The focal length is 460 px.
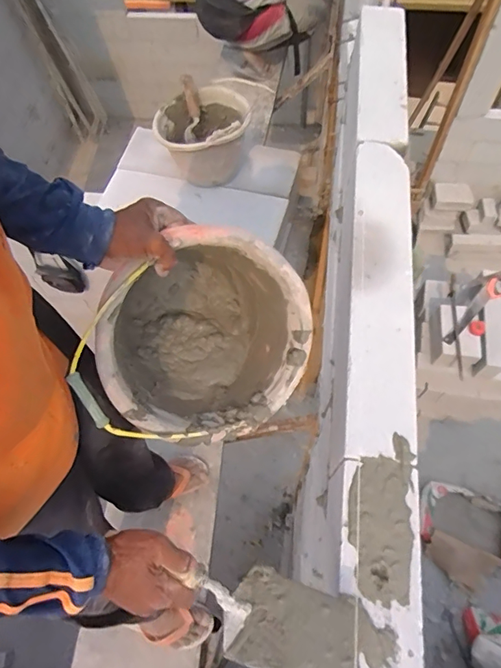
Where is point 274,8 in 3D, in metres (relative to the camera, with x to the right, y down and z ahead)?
(0.097, -1.339, 1.886)

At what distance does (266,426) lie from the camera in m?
1.54

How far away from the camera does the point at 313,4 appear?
2176 mm

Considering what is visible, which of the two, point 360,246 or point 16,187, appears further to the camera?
point 360,246

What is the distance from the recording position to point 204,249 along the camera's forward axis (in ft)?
2.18

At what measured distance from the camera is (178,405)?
0.69 metres

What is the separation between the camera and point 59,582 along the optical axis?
43.5cm

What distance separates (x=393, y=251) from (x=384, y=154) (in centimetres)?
23.5

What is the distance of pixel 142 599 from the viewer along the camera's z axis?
477 mm

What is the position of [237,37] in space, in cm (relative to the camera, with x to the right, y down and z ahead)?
(-5.8, -129.7, 200.6)

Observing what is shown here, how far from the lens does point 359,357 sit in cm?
70.0

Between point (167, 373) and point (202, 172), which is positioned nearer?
point (167, 373)

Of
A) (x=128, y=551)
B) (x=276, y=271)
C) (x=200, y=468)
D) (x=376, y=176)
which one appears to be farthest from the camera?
(x=200, y=468)

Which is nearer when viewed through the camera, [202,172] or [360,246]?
[360,246]

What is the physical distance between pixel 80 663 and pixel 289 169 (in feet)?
5.12

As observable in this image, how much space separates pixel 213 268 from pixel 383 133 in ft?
1.46

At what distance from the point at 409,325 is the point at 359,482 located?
25.4cm

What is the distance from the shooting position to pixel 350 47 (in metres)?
1.53

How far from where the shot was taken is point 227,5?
1938 millimetres

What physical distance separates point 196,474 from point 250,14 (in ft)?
6.12

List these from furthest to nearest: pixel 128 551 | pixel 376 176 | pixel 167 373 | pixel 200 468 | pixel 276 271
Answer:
pixel 200 468 → pixel 376 176 → pixel 167 373 → pixel 276 271 → pixel 128 551

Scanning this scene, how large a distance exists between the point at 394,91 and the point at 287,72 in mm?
1634

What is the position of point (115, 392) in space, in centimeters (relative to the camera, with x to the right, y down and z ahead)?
(-17.2, 7.4, 58.4)
